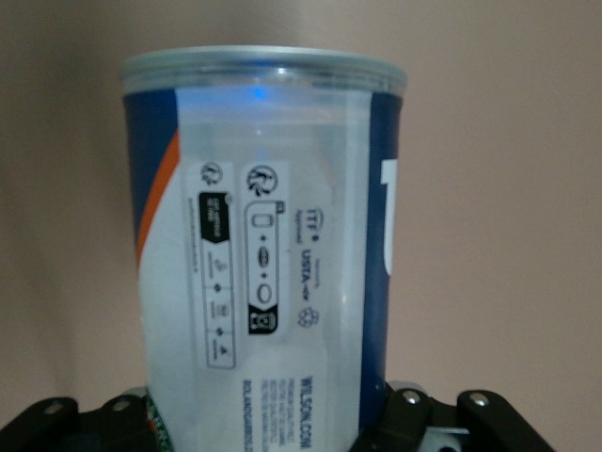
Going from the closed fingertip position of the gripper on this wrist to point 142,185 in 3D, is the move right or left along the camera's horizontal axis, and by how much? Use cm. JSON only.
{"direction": "left", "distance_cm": 2.9}

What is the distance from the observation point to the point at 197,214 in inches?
3.31

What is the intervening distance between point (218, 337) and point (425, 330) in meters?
0.196

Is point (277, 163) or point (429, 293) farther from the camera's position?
point (429, 293)

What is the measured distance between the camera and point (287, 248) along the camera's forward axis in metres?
0.087

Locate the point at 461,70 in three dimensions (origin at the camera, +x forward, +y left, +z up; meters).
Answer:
(0.235, -0.103, 0.102)

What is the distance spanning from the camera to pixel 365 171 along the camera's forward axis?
9.1 cm

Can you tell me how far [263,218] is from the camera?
0.084 m

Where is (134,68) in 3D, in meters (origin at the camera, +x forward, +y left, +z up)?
(0.085, 0.040, 0.037)

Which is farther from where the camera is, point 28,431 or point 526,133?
point 526,133

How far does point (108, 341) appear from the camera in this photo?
221 mm

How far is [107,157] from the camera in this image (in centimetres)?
21.4

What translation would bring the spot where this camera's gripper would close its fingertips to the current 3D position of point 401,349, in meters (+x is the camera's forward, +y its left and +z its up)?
(0.083, -0.077, -0.023)

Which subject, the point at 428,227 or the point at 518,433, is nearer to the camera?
the point at 518,433

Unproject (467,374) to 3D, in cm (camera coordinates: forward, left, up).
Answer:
(25.5, -11.6, -10.3)

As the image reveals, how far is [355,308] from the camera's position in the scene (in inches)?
3.72

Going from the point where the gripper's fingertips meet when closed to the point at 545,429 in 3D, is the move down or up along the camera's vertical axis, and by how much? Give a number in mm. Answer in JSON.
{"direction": "down", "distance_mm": 89}

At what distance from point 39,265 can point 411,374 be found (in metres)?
0.246

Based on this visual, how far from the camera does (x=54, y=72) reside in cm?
20.7

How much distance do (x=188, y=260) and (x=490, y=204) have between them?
22.3cm

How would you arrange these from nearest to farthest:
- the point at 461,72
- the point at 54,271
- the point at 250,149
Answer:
1. the point at 250,149
2. the point at 54,271
3. the point at 461,72

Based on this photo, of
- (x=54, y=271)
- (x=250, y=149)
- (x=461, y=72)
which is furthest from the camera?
(x=461, y=72)

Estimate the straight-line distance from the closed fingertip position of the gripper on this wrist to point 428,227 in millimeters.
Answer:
136

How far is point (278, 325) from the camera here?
8.8cm

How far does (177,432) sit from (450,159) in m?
0.220

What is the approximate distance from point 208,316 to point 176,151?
4.0 cm
